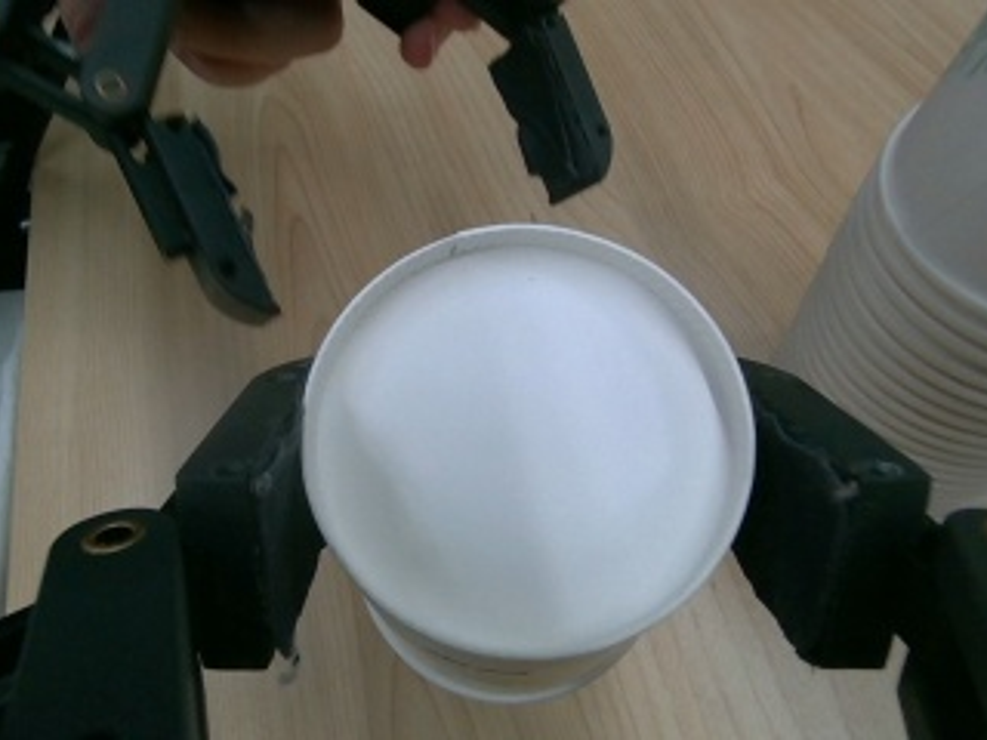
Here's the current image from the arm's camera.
- the white paper cup near (525, 423) est. width: 5 cm
- camera range to the white paper cup near (525, 423): 8 cm
